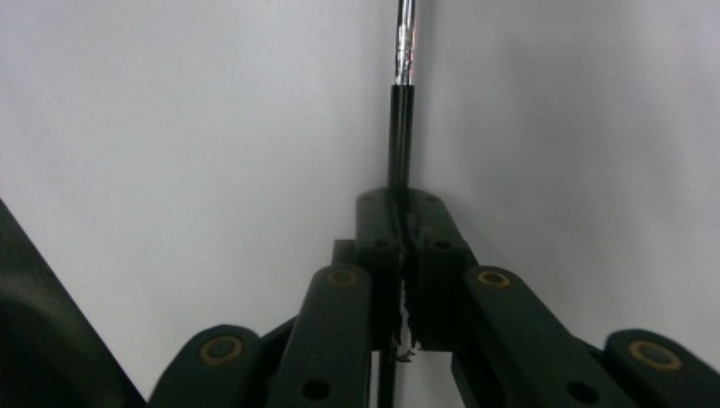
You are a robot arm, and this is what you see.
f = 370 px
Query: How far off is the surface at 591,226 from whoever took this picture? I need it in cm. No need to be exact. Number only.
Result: 13
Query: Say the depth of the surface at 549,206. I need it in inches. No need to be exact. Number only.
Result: 5
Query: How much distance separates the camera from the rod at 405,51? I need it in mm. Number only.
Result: 103
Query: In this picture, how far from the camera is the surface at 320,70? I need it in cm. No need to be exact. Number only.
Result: 12
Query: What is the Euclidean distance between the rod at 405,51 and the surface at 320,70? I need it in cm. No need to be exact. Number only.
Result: 3
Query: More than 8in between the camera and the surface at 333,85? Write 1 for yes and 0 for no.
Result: 0
